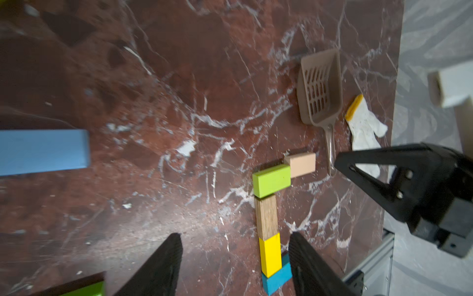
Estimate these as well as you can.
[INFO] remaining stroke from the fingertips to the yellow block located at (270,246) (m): 0.096
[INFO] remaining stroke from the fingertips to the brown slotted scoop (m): 0.236
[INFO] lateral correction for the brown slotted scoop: right
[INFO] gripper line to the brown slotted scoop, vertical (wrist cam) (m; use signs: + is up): 0.056
